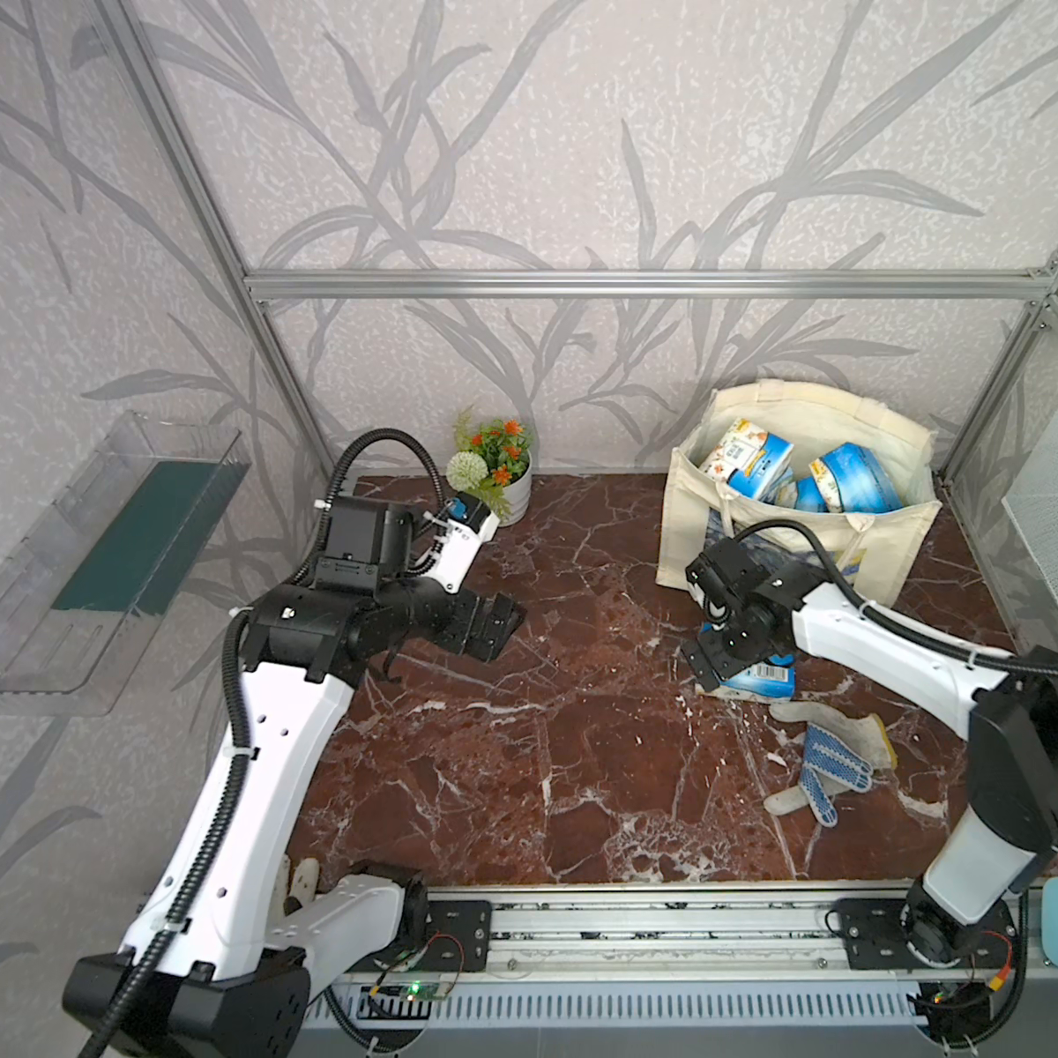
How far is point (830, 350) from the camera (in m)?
1.086
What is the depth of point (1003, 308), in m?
1.016
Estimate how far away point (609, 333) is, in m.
1.054
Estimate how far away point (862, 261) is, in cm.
96.3
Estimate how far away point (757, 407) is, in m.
0.980
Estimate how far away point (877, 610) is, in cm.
56.8
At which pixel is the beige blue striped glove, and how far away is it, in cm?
(848, 751), 87.1 cm
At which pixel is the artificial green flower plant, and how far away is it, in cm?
(488, 460), 105.5 cm
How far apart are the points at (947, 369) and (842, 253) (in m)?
0.312
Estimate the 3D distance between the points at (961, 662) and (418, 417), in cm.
96.6
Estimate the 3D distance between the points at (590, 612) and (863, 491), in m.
0.450
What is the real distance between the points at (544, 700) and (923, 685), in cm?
56.3
